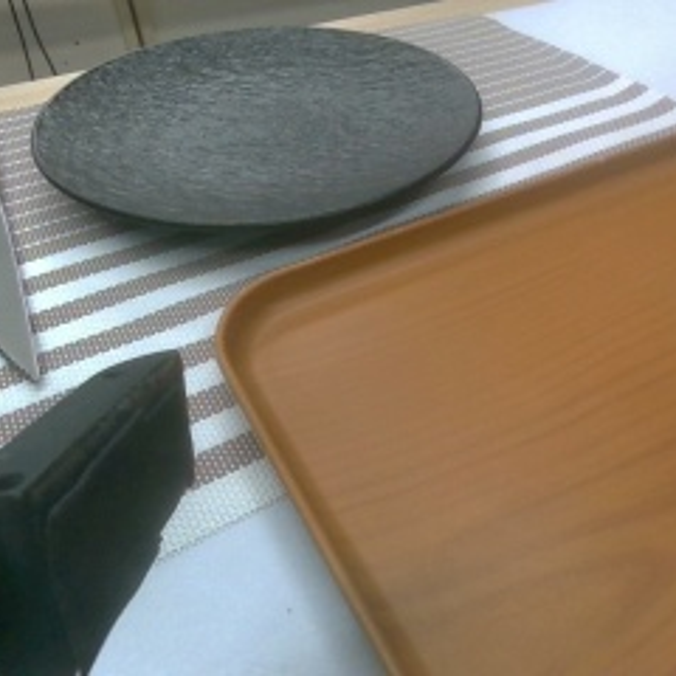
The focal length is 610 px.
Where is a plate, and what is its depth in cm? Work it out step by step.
Position in the image: (263, 128)
Edges: (35, 128), (477, 128)
Apparent size = 477 - 35 = 442 px
True size ≈ 20.2 cm
Depth = focal length · true size / apparent size = 610 · 20.2 / 442 = 27.9 cm
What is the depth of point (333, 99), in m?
0.32
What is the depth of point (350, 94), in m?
0.32
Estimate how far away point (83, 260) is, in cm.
24.3
